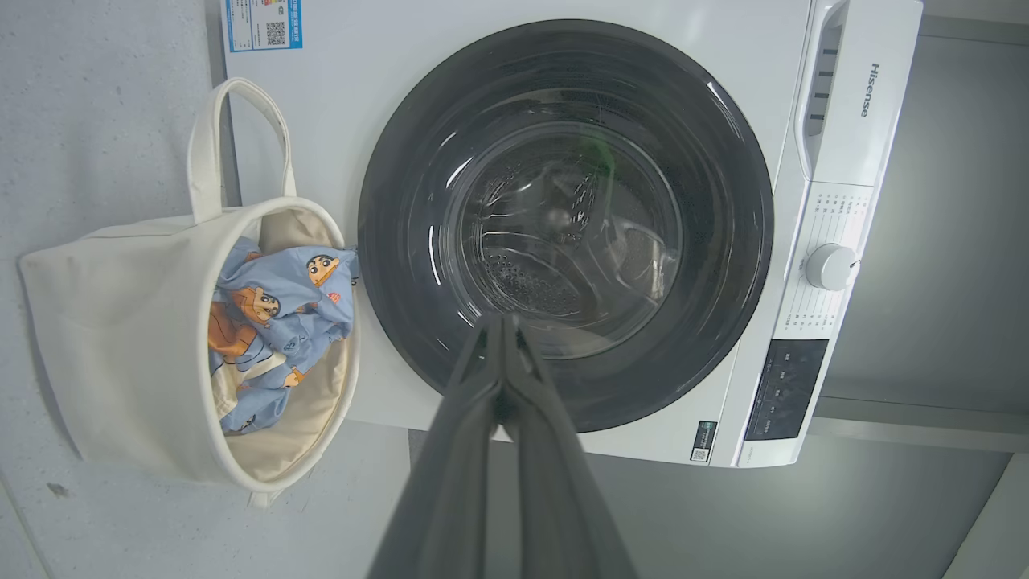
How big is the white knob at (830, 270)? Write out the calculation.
Real size ≈ 6.2 cm
Edge pixels: (826, 288), (838, 244)
Size in pixels = sqrt((838 - 826)^2 + (288 - 244)^2) = 46 px
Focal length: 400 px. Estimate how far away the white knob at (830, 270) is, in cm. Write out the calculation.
Depth = focal length * real size / size in pixels = 400 * 6.2 / 46 = 53.9 cm
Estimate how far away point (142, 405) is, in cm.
35.4
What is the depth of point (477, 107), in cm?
48.6
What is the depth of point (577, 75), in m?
0.462
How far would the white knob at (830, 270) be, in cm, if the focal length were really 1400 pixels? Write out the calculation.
Depth = focal length * real size / size in pixels = 1400 * 6.2 / 46 = 188.7 cm
